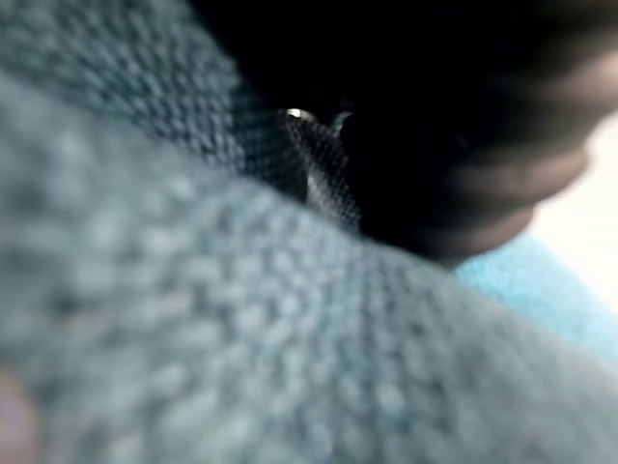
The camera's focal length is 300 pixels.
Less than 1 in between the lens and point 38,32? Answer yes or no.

No.

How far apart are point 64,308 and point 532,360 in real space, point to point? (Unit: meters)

approx 0.06 m

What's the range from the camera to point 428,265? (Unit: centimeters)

The camera is 7 cm from point 428,265.

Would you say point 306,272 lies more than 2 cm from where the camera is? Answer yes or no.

Yes.

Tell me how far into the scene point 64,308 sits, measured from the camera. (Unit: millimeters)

Roughly 39 mm from the viewpoint.

